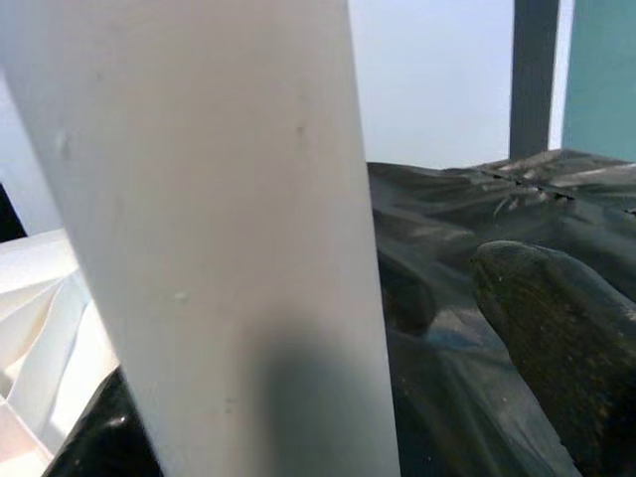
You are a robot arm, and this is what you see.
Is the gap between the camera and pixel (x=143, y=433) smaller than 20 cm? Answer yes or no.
yes
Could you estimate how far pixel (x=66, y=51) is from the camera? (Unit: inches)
Around 2.7 in.
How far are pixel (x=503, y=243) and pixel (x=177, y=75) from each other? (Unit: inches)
I get 3.0 in.
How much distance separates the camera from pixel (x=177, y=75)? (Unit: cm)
Maybe 6.6 cm.
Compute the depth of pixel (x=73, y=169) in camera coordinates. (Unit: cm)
Somewhere near 7.3 cm.
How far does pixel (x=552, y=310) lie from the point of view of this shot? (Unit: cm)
I'd say 6.9 cm.
